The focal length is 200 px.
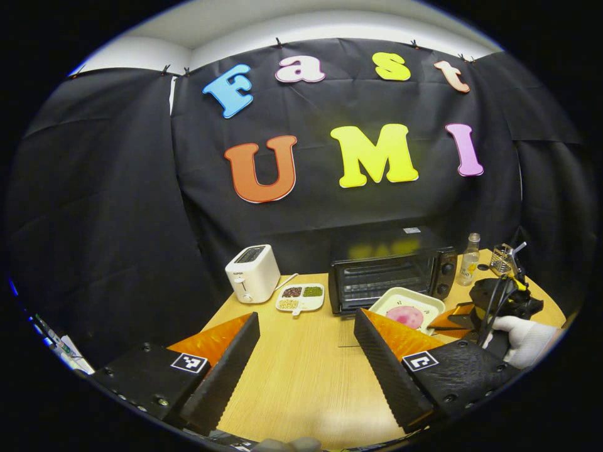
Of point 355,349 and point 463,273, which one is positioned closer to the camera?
point 355,349

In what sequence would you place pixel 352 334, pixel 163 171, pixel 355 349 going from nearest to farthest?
pixel 355 349 < pixel 352 334 < pixel 163 171

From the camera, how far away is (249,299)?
0.582 meters

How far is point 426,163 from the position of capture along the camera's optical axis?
0.668 m

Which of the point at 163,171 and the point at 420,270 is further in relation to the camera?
the point at 163,171

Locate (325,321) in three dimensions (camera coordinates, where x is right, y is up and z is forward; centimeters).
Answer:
(6.1, -29.0, 48.0)

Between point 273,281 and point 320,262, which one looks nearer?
point 273,281

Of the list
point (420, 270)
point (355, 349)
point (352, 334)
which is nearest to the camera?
point (355, 349)

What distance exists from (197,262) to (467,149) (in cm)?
133.3

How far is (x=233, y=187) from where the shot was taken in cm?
77.0

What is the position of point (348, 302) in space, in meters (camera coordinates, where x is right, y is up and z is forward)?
(0.124, -0.231, 0.483)

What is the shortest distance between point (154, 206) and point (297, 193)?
56.8cm

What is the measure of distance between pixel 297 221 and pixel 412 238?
446 mm

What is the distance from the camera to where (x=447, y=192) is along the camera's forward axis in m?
0.673

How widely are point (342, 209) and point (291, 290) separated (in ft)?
1.284

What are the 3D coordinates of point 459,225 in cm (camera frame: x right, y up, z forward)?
(69.9, 0.9, 68.9)

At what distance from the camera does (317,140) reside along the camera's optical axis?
72.5 cm

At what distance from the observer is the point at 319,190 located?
766mm

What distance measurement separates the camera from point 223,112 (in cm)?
69.0

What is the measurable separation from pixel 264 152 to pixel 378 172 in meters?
0.458

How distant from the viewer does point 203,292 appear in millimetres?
790

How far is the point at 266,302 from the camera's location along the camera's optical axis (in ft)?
1.984

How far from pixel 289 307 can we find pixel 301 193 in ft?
1.569
